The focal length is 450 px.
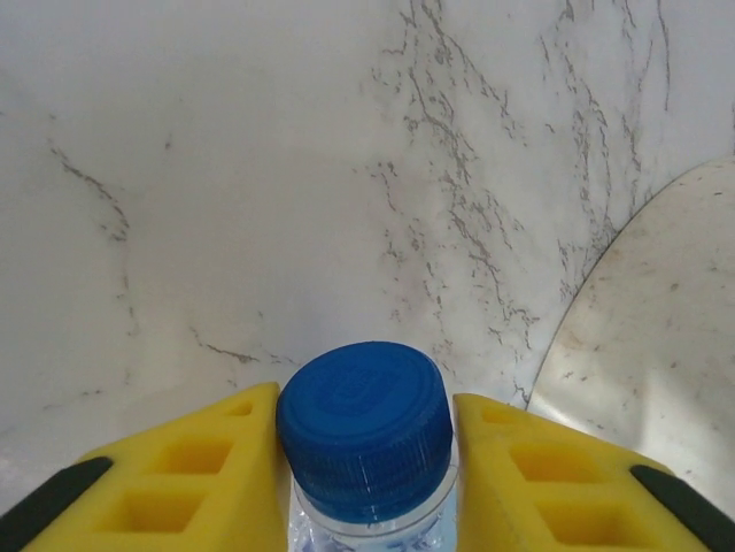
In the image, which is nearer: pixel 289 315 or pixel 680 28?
pixel 289 315

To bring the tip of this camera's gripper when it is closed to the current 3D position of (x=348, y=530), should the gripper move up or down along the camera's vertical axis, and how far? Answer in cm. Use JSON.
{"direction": "down", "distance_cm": 1.8}

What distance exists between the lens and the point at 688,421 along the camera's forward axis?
4.72 inches

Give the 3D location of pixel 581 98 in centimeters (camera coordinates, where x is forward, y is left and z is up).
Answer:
(13.3, -6.5, 5.3)

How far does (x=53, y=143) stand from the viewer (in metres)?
0.073

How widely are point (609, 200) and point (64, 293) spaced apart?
16.0 centimetres

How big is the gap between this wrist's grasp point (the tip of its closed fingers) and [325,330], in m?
0.024

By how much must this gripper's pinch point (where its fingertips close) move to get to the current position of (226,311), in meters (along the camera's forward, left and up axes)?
(0.001, 0.031, 0.022)

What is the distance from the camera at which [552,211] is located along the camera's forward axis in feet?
0.462

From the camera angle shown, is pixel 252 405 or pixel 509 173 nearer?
pixel 252 405

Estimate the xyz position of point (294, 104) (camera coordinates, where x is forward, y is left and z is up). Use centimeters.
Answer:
(9.1, 1.5, 3.4)

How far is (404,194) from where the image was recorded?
111 millimetres

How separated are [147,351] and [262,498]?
0.039 meters

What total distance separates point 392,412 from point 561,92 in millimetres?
105

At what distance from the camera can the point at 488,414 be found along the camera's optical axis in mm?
80

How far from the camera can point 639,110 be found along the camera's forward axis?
14.9 centimetres

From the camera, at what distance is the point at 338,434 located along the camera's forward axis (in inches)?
2.99

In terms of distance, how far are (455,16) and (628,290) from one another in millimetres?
102

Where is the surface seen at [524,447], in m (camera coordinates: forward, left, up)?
(0.070, -0.025, -0.027)

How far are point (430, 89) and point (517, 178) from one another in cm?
4.0

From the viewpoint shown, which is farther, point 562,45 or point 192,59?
point 562,45

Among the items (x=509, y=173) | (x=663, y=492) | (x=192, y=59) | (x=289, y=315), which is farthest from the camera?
(x=509, y=173)

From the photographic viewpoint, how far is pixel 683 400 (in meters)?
0.122

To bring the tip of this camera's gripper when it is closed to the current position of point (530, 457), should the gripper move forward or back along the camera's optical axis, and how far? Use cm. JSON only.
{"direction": "back", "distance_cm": 2.5}

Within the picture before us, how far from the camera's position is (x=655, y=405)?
128 millimetres

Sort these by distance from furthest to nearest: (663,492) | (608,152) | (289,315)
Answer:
(608,152) → (289,315) → (663,492)
